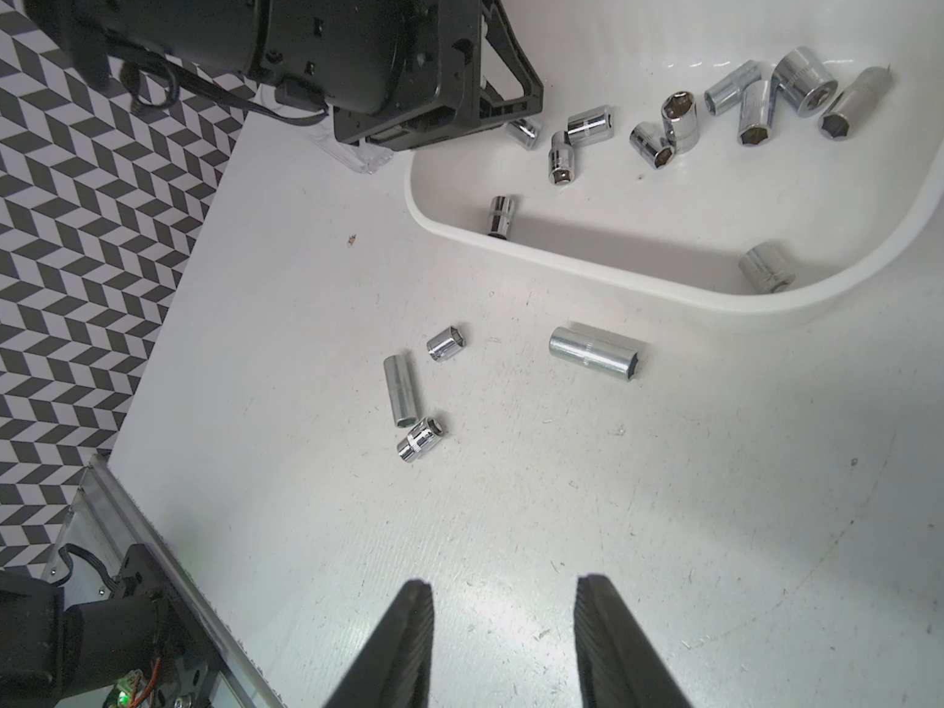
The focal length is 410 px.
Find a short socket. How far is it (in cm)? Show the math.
Pixel: (804, 79)
Edge pixels: (784, 56), (822, 105)
Span in the image = √((822 - 784)² + (105 - 56)²) = 62 px
Actual span ≈ 2.9 cm
Distance = focal length × actual span / span in the image = 410 × 2.9 / 62 = 19.2 cm
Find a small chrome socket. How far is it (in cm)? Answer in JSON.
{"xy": [722, 95], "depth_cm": 21.8}
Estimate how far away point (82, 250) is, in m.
0.487
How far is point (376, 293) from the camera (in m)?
0.327
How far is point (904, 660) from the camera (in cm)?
14.3
